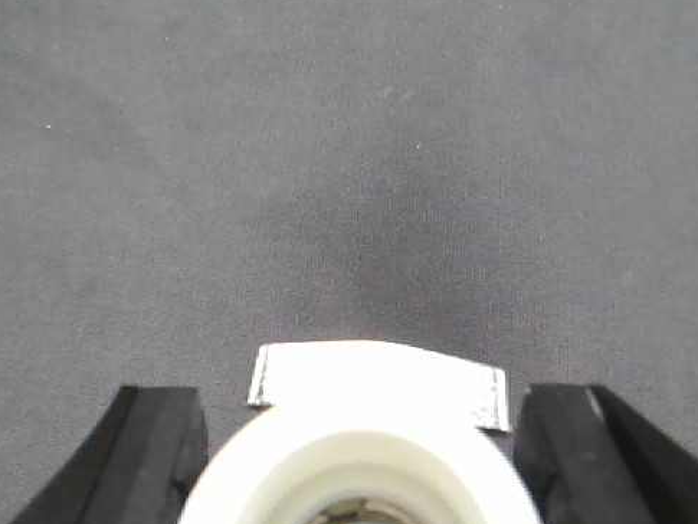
* **depth at the spot at column 625, row 498:** 0.08 m
* **depth at the spot at column 491, row 173:** 0.51 m
* **depth at the spot at column 297, row 134:** 0.53 m
* **depth at the spot at column 383, row 495:** 0.10 m
